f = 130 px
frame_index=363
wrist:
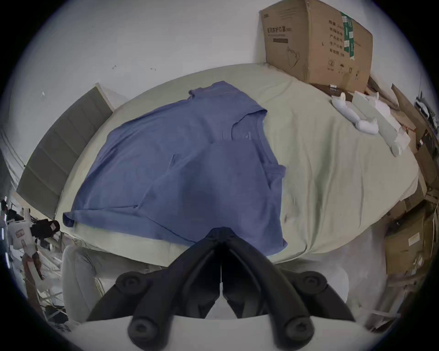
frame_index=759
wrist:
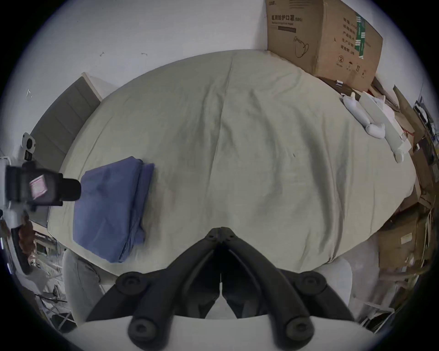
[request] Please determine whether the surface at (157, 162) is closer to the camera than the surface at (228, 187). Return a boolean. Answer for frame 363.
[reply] False
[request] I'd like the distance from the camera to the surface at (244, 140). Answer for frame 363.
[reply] I'd estimate 25.1 centimeters.
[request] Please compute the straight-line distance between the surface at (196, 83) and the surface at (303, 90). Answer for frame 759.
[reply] Approximately 35.2 centimeters.
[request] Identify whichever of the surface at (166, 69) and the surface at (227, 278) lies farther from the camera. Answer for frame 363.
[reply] The more distant is the surface at (166, 69).
